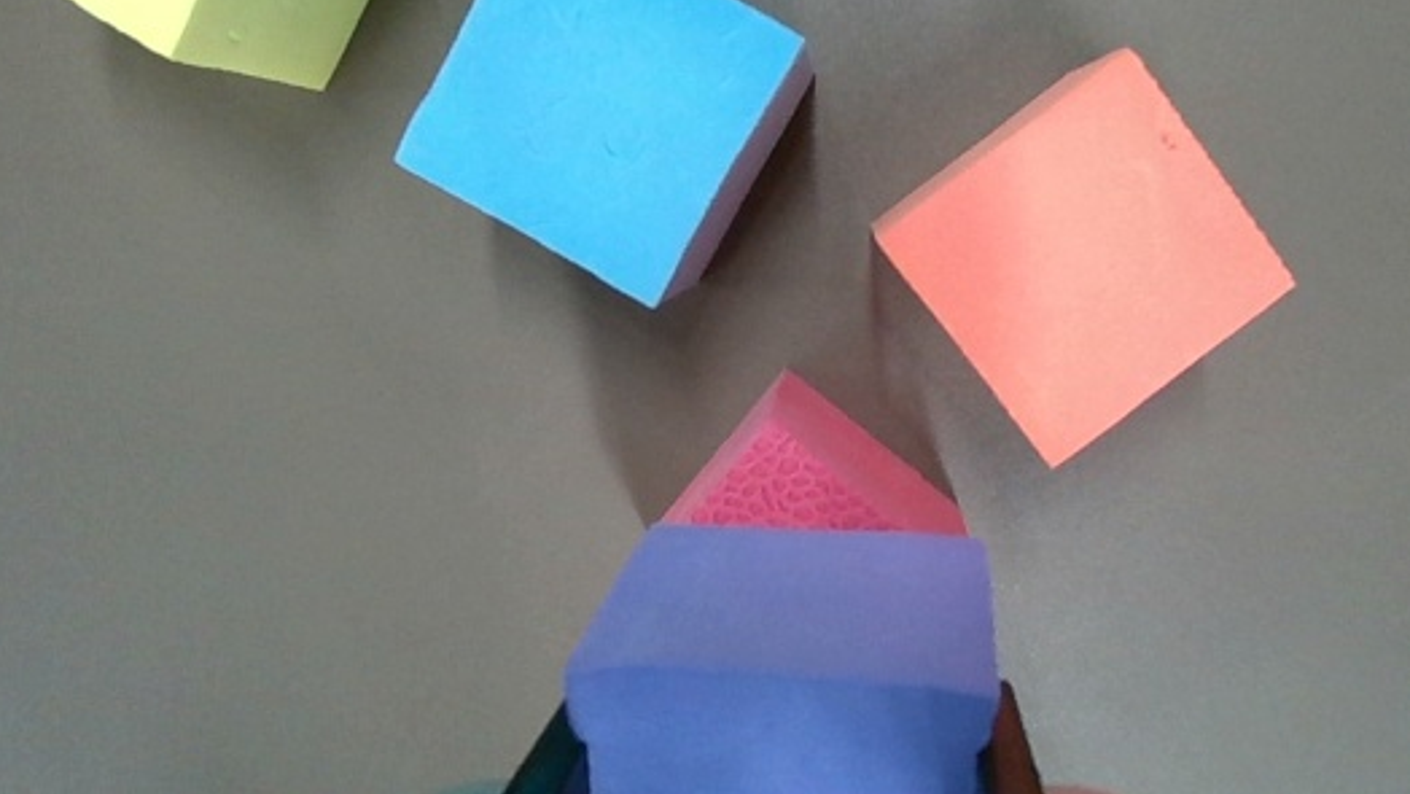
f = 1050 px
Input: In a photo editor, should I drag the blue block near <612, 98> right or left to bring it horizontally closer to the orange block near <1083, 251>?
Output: right
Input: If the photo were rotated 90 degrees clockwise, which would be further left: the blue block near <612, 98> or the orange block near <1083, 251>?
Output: the orange block
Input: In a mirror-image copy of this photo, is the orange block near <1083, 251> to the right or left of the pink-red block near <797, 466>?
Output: left
